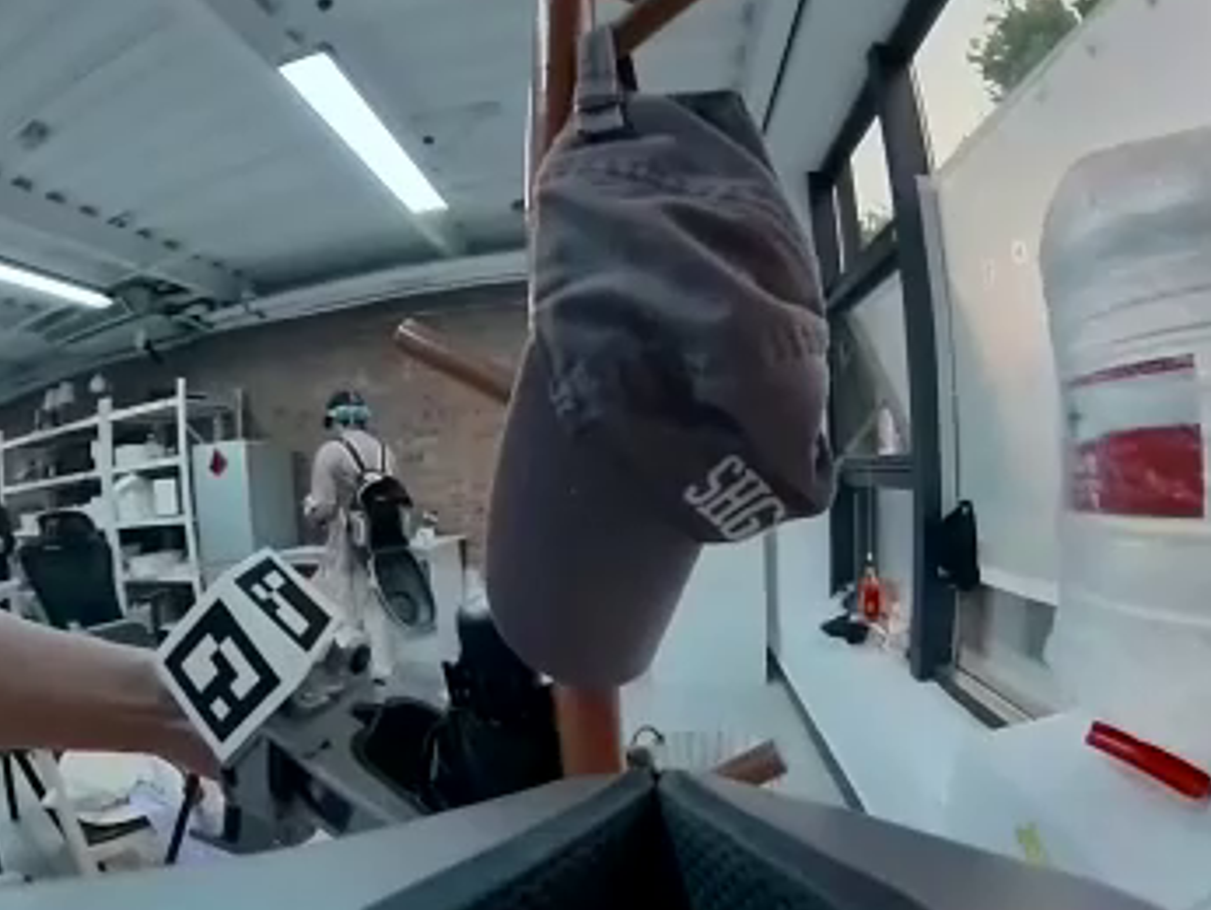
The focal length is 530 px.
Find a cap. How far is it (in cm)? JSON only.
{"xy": [666, 421], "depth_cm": 17.4}
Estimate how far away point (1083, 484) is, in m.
0.335
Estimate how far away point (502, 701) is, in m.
0.248
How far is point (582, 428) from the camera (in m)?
0.177
